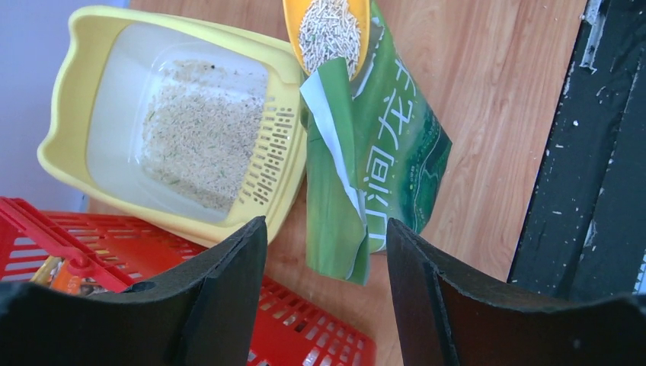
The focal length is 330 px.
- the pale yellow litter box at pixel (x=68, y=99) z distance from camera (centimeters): 45.0
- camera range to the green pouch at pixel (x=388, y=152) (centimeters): 27.6
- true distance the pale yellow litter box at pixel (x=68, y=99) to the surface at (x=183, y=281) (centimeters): 51.5
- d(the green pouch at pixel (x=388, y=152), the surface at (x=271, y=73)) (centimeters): 20.5
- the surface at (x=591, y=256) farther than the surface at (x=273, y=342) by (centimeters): 5.0
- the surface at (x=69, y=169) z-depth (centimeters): 44.8
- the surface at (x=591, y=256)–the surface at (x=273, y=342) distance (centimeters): 36.5
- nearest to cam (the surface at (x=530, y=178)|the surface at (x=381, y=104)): surface at (x=381, y=104)
